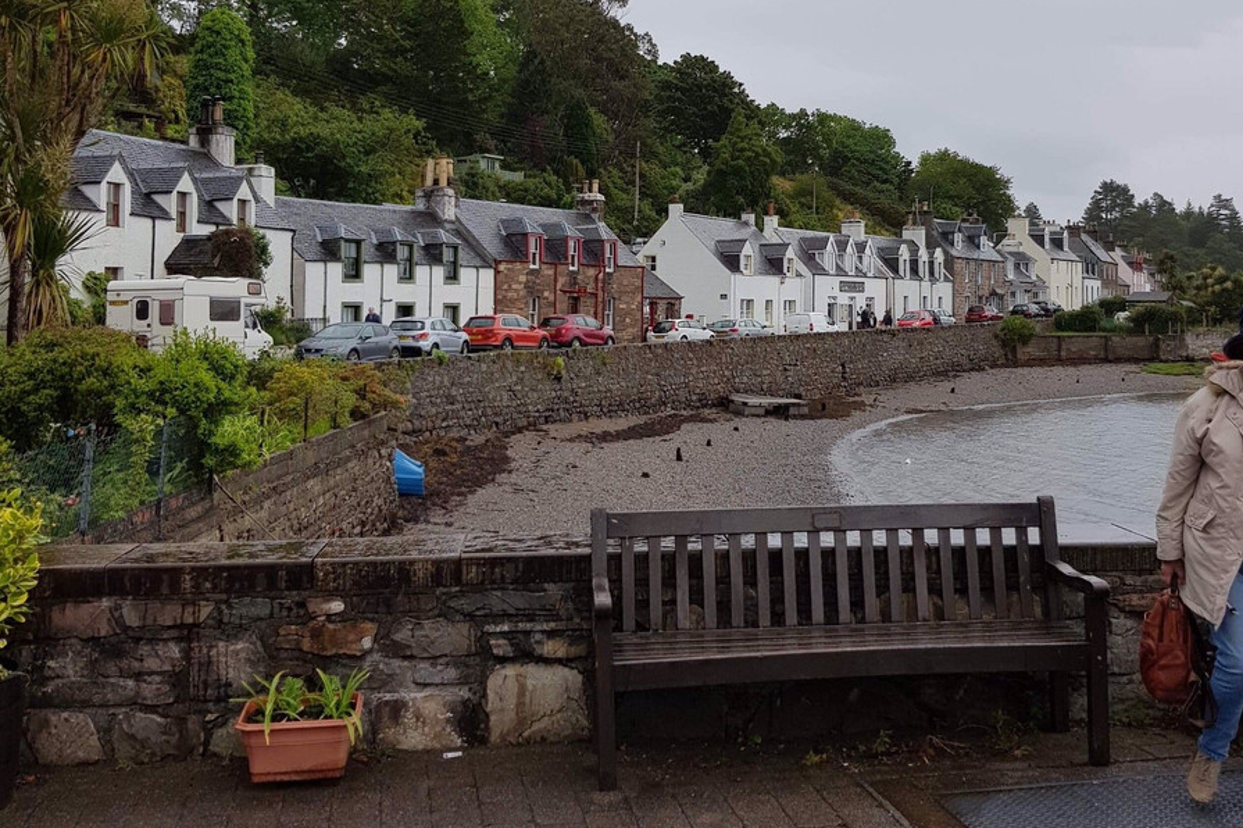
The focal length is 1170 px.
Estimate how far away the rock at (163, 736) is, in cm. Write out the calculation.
Endpoints: (112, 736), (202, 736)
Physical size ≈ 38.0 cm
Size in pixels = 202 − 112 = 90 px
Depth = focal length × physical size / size in pixels = 1170 × 38.0 / 90 = 494.0 cm
